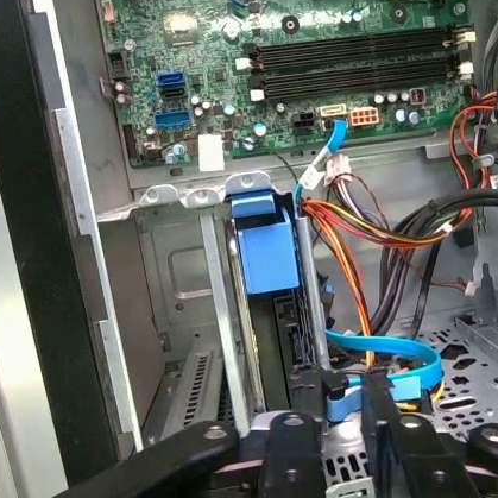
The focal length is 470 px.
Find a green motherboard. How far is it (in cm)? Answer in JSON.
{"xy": [251, 35], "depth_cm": 31.9}
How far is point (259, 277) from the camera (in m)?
0.191
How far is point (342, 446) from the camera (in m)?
0.223
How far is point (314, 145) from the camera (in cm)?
34.0
